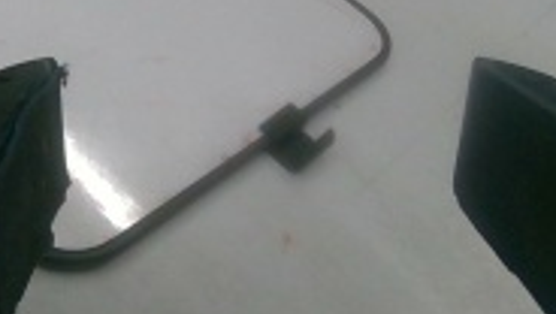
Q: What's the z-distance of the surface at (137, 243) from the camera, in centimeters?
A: About 17.3cm.
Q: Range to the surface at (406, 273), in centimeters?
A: That's 19.6cm.
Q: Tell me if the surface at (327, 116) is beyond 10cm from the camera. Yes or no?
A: yes
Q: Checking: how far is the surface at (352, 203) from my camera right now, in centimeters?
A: About 20.4cm from the camera.
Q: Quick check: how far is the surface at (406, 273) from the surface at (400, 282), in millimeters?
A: Close to 4mm.
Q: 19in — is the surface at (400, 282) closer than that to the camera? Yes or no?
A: yes
